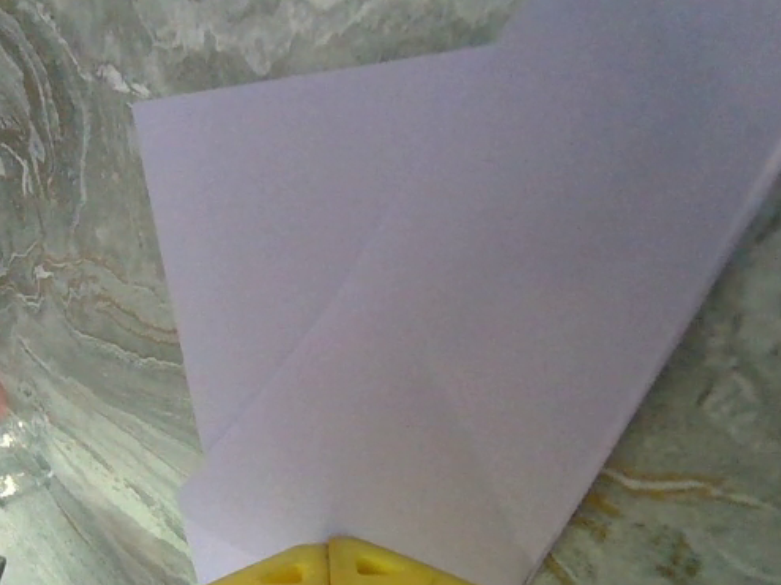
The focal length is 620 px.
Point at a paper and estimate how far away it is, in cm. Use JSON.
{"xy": [481, 274], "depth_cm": 6.3}
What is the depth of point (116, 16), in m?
0.098
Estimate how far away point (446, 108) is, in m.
0.061
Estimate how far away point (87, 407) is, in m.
0.155
